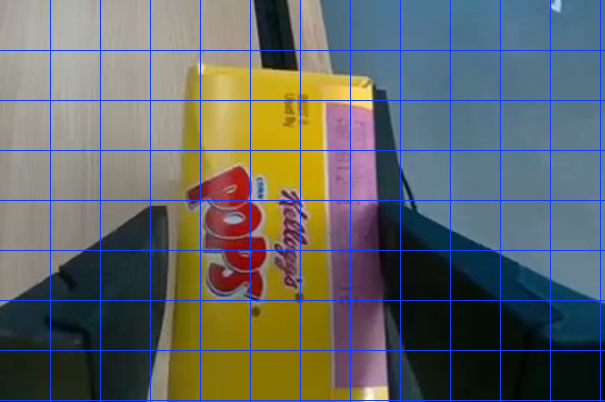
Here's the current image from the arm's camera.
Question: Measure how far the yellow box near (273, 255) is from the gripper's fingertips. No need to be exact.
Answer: 1 centimeter

